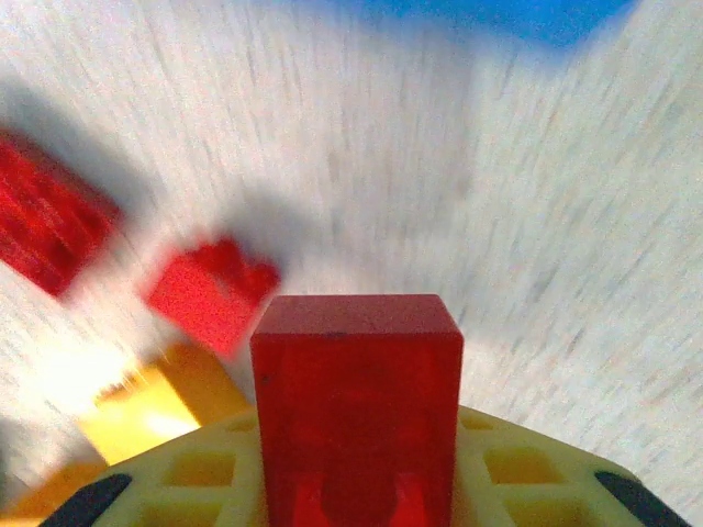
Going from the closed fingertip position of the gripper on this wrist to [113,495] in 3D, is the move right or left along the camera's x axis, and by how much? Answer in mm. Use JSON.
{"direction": "left", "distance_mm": 34}

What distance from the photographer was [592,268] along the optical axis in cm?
14.6

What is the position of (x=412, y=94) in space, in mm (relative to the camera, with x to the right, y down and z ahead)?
(19, -56, 139)

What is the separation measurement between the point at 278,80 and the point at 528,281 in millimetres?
108

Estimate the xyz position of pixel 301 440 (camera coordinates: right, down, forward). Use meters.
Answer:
(-0.008, 0.026, 0.064)

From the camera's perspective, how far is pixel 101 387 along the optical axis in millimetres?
157

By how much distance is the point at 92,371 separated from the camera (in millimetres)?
156

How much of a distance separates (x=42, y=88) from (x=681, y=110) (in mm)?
211

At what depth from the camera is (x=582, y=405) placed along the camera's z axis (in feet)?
0.503

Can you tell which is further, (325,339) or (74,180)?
(74,180)

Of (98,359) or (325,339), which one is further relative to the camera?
(98,359)

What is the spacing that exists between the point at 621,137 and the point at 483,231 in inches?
2.11

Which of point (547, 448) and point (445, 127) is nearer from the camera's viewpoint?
point (547, 448)

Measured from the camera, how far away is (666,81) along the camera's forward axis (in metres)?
0.137

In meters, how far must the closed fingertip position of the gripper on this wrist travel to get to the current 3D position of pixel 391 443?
0.030

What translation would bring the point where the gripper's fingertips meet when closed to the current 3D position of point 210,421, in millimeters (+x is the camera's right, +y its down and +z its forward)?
(-45, 12, 38)

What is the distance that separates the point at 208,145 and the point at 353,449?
0.378 feet

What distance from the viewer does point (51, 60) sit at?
14.1 cm

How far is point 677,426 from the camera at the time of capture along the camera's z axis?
0.153 meters

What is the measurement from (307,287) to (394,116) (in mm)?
64

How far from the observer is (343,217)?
14.6 centimetres

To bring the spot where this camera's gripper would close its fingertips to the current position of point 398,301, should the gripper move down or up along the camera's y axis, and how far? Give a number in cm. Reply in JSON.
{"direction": "up", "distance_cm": 2.9}

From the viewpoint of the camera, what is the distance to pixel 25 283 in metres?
0.152

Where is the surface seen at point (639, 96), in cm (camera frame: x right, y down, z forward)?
(9.3, -5.6, 13.8)

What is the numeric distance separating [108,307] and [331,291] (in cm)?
8.0
